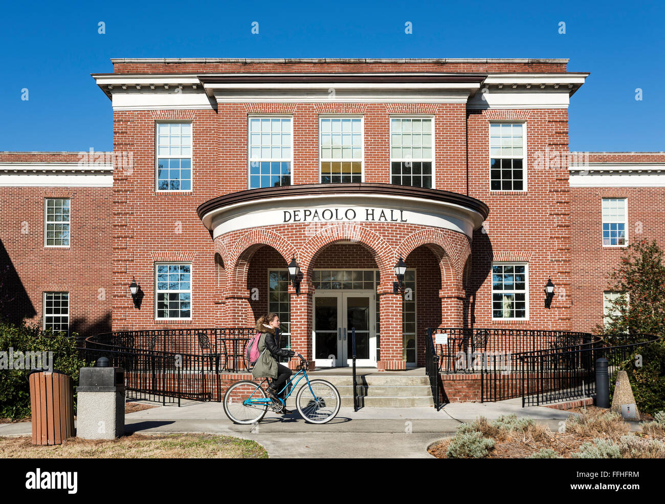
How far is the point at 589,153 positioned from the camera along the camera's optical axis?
2797cm

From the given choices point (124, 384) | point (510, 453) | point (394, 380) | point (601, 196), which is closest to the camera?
point (510, 453)

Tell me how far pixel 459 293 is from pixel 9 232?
19.9m

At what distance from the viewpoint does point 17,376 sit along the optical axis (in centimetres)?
1113

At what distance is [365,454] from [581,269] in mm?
21598

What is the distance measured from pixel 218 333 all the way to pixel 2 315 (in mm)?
11370

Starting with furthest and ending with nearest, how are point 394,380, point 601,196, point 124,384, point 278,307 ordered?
1. point 601,196
2. point 278,307
3. point 394,380
4. point 124,384

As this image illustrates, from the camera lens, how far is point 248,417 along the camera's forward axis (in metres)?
11.0

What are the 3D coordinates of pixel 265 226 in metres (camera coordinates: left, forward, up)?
(1.88, 16.34, 0.72)

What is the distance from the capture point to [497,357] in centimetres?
1827

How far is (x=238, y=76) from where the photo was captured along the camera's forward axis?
19.2 m

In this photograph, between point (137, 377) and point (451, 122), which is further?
point (451, 122)

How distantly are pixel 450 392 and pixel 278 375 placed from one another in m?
5.34

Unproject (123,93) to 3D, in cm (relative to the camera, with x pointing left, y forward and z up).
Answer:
(727, 2031, 550)

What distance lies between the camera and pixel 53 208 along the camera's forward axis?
25984 millimetres

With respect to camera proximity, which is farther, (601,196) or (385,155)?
(601,196)

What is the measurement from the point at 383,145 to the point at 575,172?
12.2 metres

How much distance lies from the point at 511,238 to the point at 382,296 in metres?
6.56

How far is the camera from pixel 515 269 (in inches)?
794

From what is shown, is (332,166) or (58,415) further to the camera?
(332,166)

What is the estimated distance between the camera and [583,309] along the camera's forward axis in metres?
26.5

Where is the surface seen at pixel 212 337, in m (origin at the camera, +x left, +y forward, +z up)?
(3.77, 18.38, -2.68)

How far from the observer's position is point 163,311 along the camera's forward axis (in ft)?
65.1
